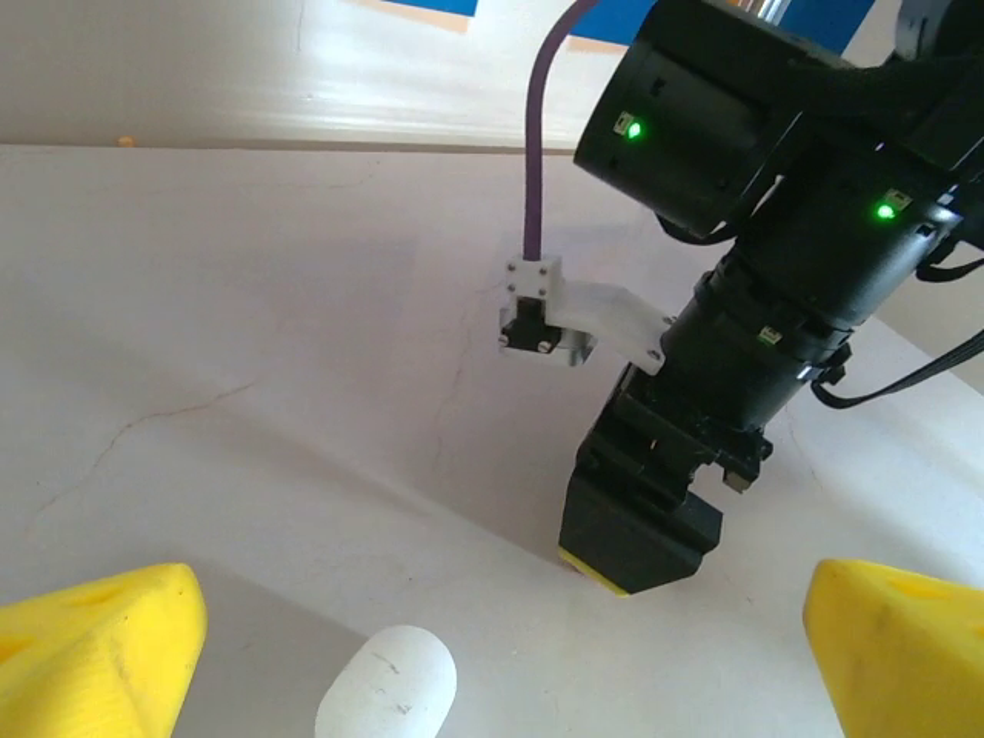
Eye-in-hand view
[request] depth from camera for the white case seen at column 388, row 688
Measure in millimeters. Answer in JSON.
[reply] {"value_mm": 215}
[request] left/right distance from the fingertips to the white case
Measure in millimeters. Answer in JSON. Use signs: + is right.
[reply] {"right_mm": -40}
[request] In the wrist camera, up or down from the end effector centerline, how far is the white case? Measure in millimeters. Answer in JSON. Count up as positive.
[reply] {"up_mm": -124}
